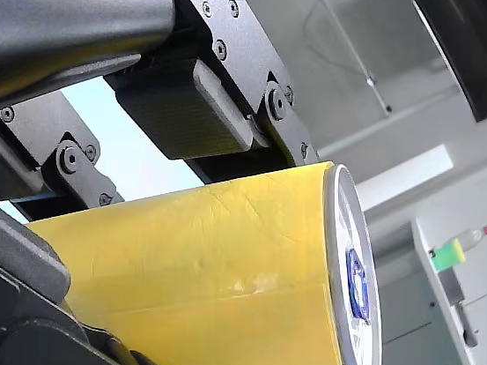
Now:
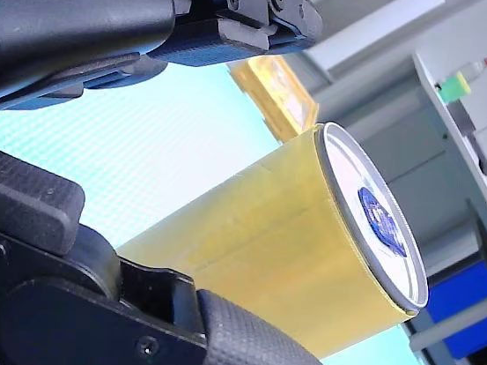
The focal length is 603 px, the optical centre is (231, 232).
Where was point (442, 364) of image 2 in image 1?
out of view
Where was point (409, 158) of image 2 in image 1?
[393, 326]
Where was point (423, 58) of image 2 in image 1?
[421, 224]
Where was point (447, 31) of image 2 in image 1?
[451, 197]
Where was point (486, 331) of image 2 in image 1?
out of view
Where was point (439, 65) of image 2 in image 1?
[437, 233]
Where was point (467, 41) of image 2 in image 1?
[469, 209]
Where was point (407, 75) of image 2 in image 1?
[402, 242]
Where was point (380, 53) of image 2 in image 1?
[379, 216]
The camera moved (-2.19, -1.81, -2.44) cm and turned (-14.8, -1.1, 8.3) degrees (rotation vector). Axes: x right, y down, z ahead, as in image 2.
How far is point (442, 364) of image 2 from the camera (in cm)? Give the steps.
Same point in image 1: out of view, so can't triangulate
Depth ≈ 278.2 cm
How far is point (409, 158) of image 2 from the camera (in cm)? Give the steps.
Same point in image 1: (393, 326)
Lens distortion: too large to triangulate
Depth ≈ 241.0 cm
